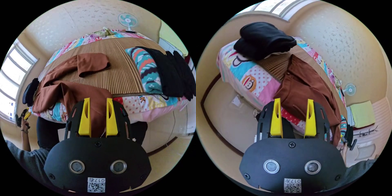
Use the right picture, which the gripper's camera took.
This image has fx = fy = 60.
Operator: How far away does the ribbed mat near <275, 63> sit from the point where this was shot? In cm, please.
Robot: About 31 cm.
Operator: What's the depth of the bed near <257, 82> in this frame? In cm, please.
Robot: Approximately 22 cm.
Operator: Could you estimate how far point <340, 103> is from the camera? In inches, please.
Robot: The depth is 40 in.
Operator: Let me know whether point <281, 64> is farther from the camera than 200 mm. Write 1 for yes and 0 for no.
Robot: 1
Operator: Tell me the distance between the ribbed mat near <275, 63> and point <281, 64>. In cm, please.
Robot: They're about 4 cm apart.
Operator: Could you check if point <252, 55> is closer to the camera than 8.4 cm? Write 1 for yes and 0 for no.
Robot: 0
